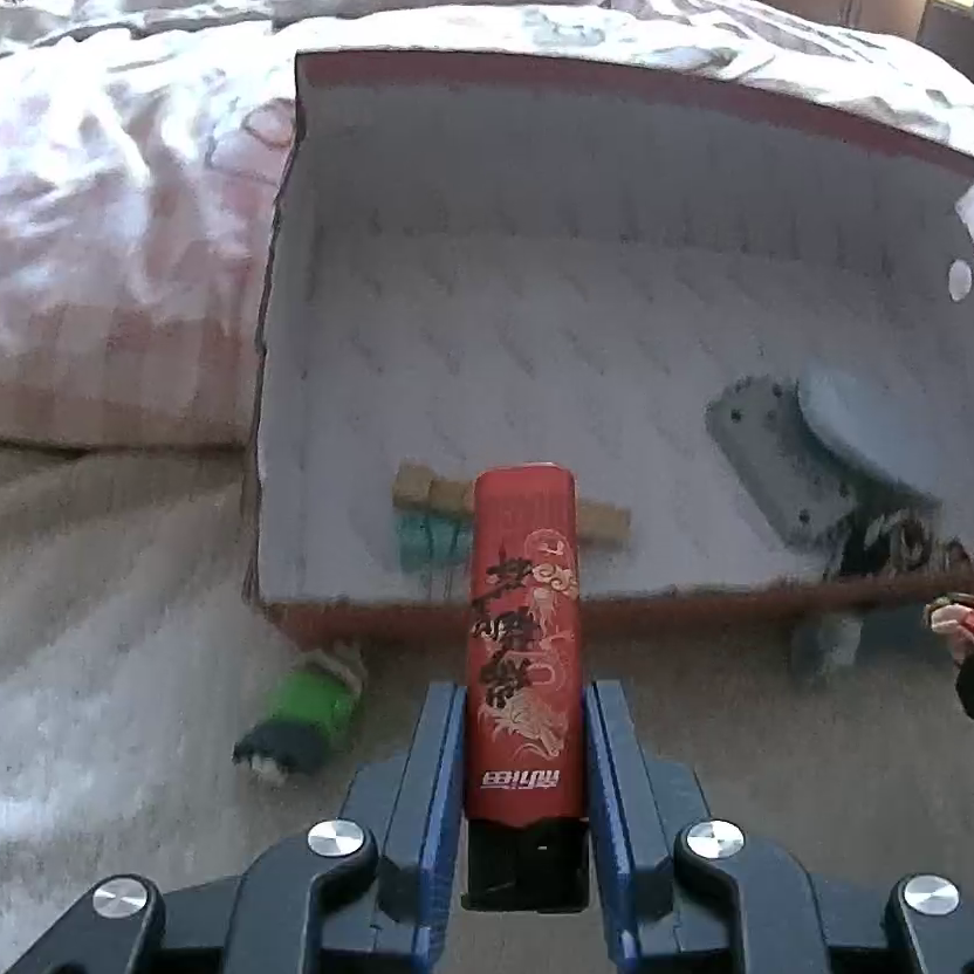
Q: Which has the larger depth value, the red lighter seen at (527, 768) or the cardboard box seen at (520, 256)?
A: The cardboard box is the farther one.
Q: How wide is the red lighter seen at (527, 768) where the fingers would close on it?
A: 0.019 m or so.
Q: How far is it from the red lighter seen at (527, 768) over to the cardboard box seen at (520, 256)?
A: They're about 0.219 m apart.
